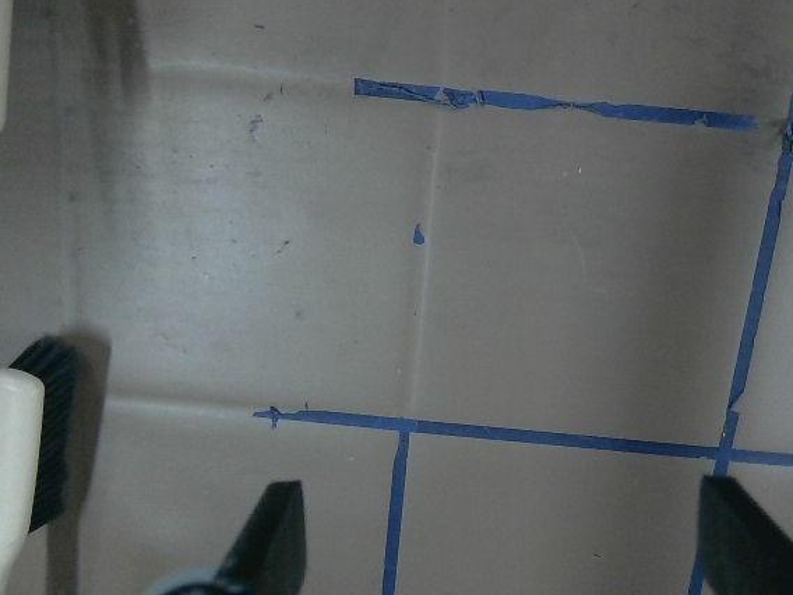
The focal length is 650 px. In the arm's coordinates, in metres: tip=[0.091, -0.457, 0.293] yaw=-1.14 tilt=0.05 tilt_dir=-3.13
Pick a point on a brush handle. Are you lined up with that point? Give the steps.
Brush handle: pixel (20, 388)
Where the gripper would land: (475, 276)
Error right in the picture ≈ -0.300 m
Error up in the picture ≈ -0.058 m
Picture right, in the arm's axes = (cos(yaw), sin(yaw)) = (cos(-1.14), sin(-1.14)) = (0.418, -0.909)
Picture up, in the arm's axes = (-sin(yaw), cos(yaw)) = (0.909, 0.418)
Move = error right × picture right + error up × picture up = -0.300 × (0.418, -0.909) + (-0.058) × (0.909, 0.418) = (-0.178, 0.248) m
Goal = tip + move = (0.091, -0.457) + (-0.178, 0.248) = (-0.087, -0.209) m
Distance to move = √((-0.178)² + 0.248²) = 0.305 m
Lined up (within 0.02 m)? 0.305 ≥ 0.02, so no
